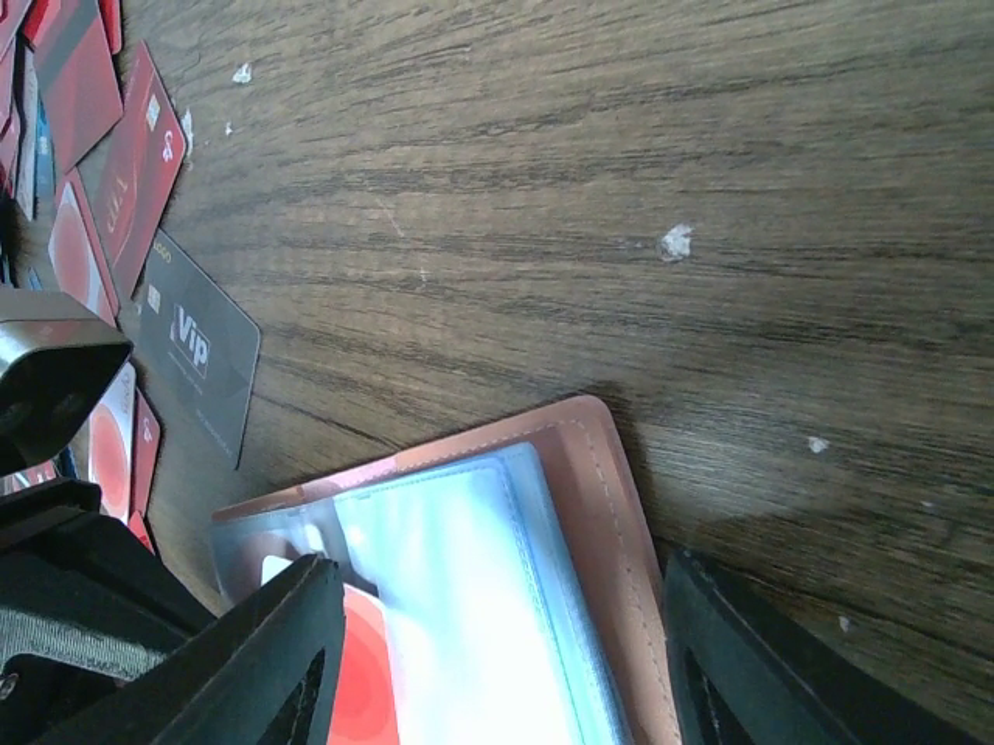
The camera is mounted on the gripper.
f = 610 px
Cutting away the image from the bottom up, is the red card located at [146, 154] gone before the black card located at [198, 340]? Answer in JSON.
Answer:
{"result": "no"}
If the photo were rotated 90 degrees clockwise, which would be further right: the red card located at [146, 154] or the black card located at [198, 340]? Answer in JSON.
Answer:
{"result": "the red card"}
